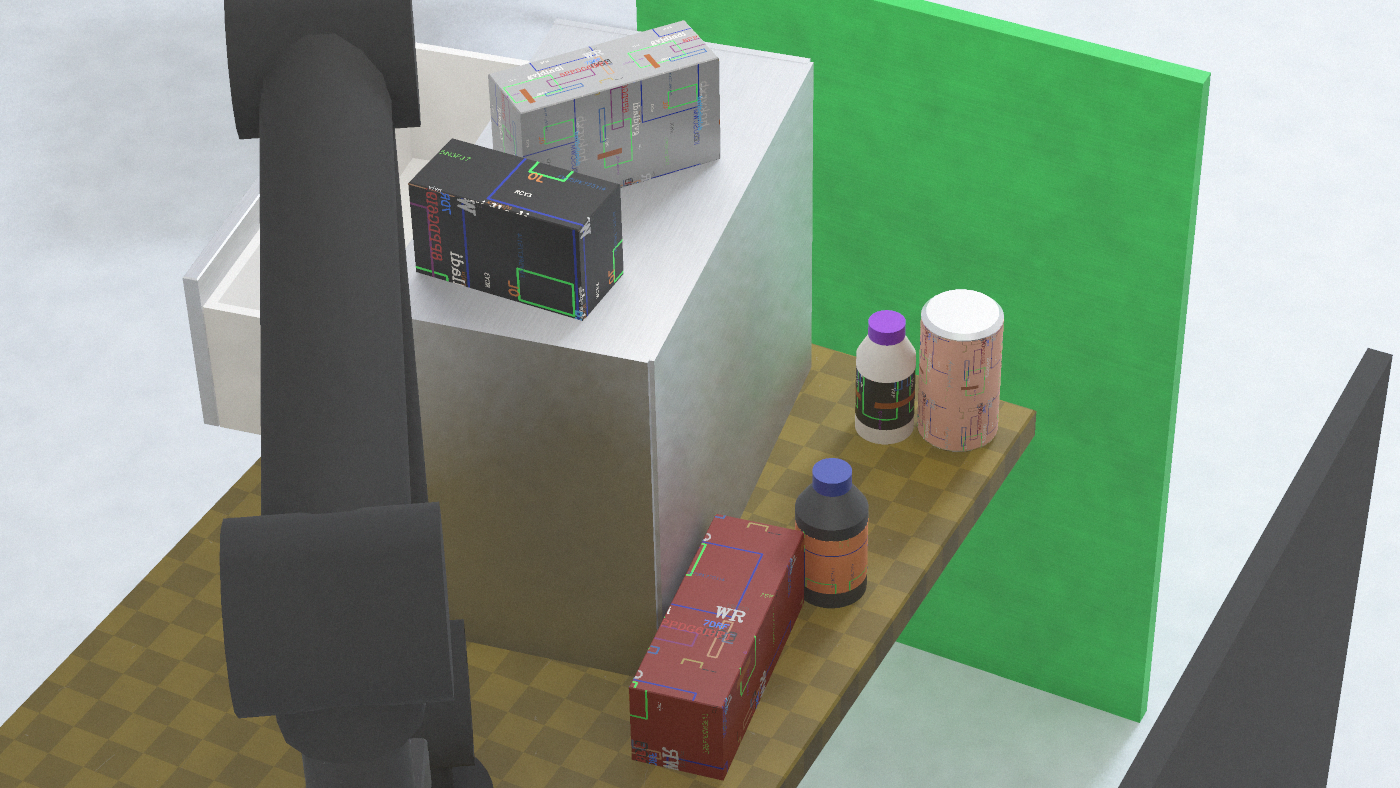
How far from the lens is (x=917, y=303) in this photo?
3.061 meters

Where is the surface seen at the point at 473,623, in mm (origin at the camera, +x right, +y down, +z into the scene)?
(-171, 174, 2386)

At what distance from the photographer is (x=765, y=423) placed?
2.531 metres

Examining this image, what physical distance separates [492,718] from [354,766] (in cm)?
71.9

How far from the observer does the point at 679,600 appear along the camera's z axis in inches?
91.45

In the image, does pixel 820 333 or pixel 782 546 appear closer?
pixel 782 546

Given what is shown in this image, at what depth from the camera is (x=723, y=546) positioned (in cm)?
236.9

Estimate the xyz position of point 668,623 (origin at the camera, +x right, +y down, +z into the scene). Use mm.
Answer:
(-23, 168, 2304)

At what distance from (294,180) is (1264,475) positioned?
6.550 ft

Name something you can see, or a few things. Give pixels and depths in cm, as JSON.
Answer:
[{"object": "bottle", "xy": [885, 380], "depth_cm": 253.3}]

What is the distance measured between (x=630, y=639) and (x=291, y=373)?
72.9 cm

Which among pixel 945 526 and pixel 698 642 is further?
pixel 945 526

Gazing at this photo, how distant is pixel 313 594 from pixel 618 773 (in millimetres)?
779

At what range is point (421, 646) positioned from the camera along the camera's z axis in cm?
154.8

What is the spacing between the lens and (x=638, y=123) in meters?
2.308

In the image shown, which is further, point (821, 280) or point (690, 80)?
point (821, 280)

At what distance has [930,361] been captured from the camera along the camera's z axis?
8.260 feet

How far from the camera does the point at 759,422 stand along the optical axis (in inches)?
98.83
